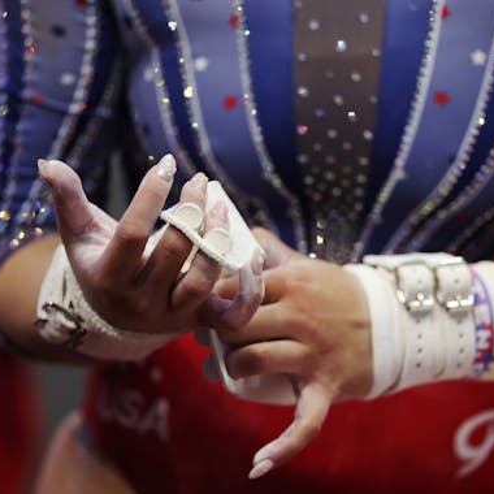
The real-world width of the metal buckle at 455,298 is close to 0.7 inches.
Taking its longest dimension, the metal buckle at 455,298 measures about 1.1 inches.
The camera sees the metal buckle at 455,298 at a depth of 36.6 inches.
